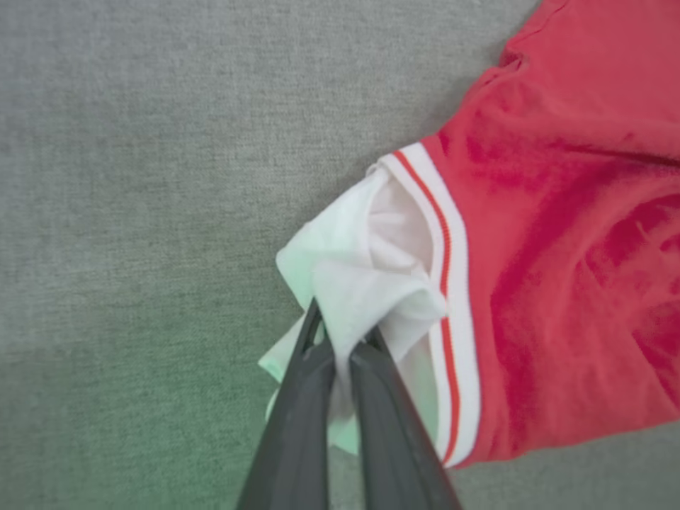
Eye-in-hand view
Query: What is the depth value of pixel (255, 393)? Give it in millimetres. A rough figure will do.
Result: 117
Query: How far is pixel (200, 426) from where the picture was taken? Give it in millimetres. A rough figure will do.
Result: 113
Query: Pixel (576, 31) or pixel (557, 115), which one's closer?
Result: pixel (557, 115)
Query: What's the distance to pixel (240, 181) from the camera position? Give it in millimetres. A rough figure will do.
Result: 125
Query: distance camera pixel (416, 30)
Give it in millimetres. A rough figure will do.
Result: 155
